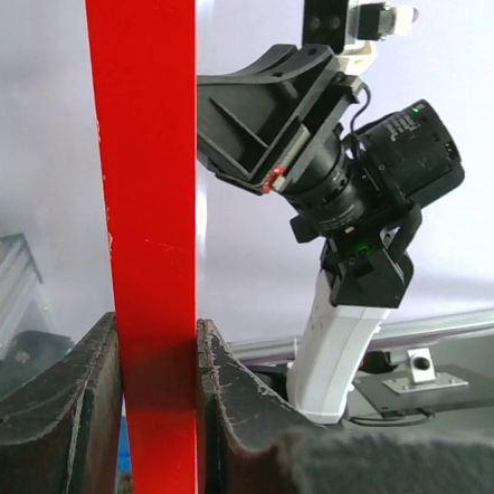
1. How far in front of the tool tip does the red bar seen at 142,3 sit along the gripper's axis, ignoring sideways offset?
Measured along the approach axis, the fingertips are short of the red bar seen at 142,3 by 1.2 cm.
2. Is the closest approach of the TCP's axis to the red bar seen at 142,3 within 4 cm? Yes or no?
No.
